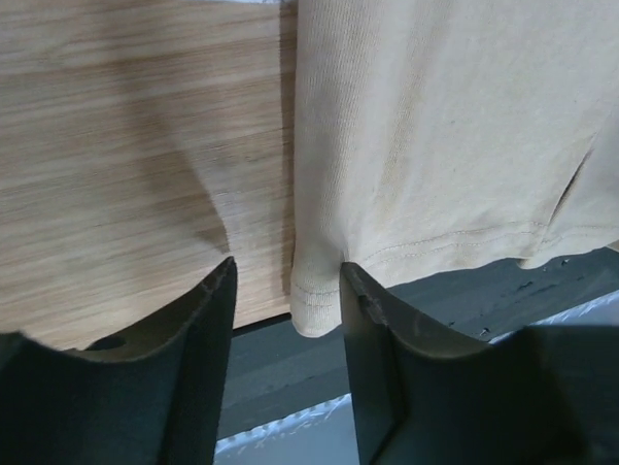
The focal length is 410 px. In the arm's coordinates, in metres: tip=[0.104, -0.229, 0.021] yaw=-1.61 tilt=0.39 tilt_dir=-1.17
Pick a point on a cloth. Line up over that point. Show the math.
Cloth: at (461, 122)
Spot straight below the gripper: (278, 244)
Error right in the picture: about 0.070 m
Error up in the picture: about 0.042 m
Picture right, in the arm's axes = (cos(yaw), sin(yaw)) = (cos(-1.61), sin(-1.61)) = (-0.039, -0.999)
Picture up, in the arm's axes = (-sin(yaw), cos(yaw)) = (0.999, -0.039)
Move = error right * picture right + error up * picture up = 0.070 * (-0.039, -0.999) + 0.042 * (0.999, -0.039) = (0.039, -0.072) m
Goal = tip + move = (0.104, -0.229) + (0.039, -0.072) = (0.143, -0.301) m
Distance to move = sqrt(0.039^2 + (-0.072)^2) = 0.082 m
Lined up before the move (within 0.02 m)? 0.082 >= 0.02, so no
